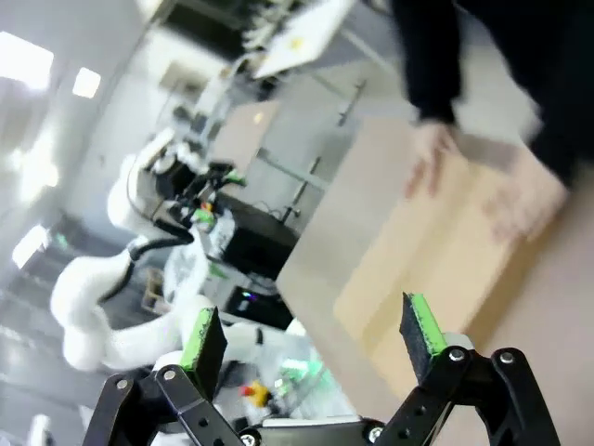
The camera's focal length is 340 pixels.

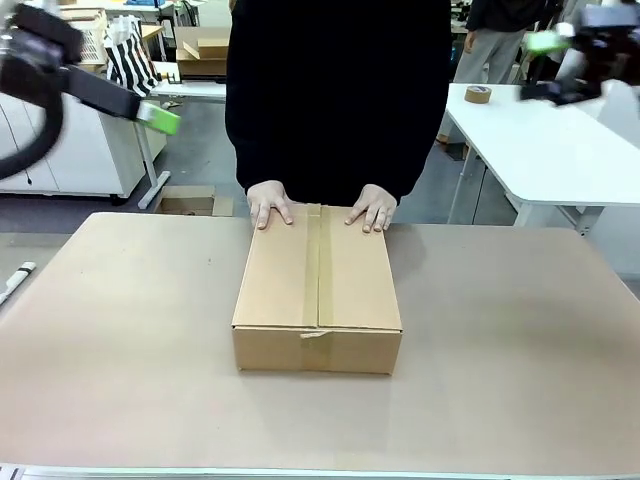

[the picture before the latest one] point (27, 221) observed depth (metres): 3.1
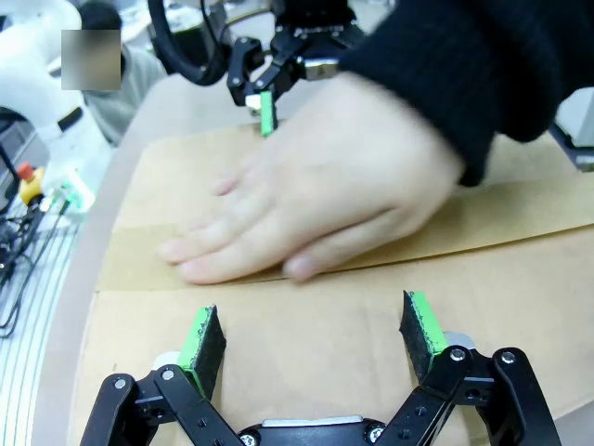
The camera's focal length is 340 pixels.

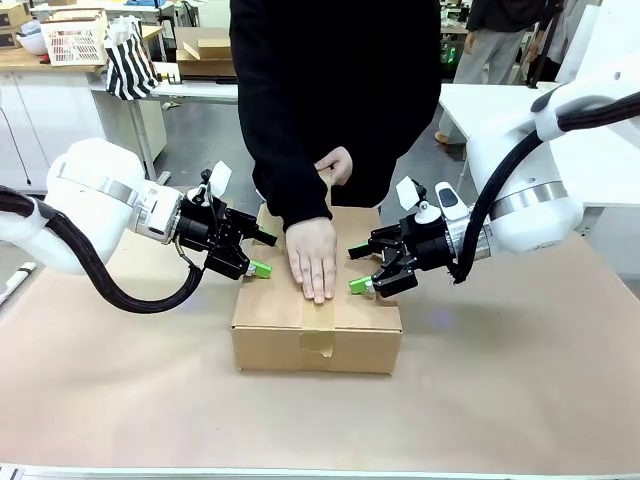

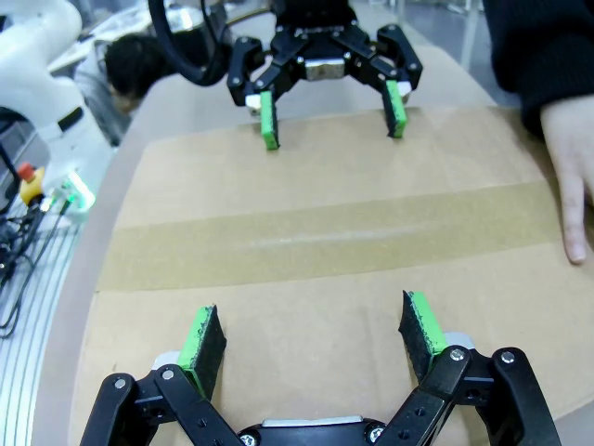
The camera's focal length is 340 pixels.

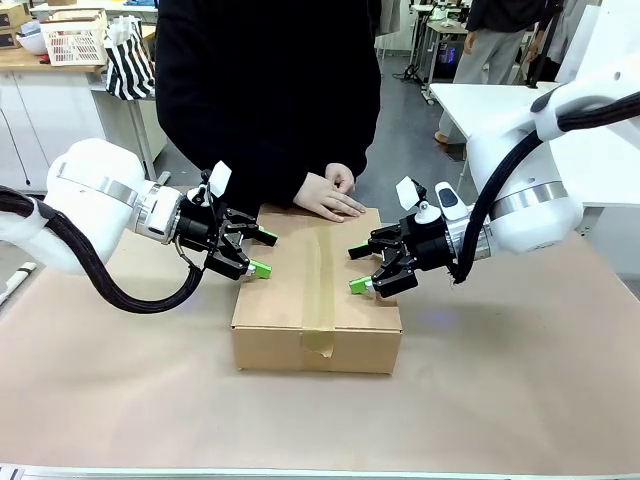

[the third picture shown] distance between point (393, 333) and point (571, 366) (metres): 0.1
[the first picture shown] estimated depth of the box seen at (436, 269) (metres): 0.5
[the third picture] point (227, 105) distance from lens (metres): 0.5
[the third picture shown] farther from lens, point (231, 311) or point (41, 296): point (41, 296)
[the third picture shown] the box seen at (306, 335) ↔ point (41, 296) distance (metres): 0.6
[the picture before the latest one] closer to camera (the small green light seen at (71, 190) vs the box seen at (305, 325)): box
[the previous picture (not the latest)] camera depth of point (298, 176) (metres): 0.2
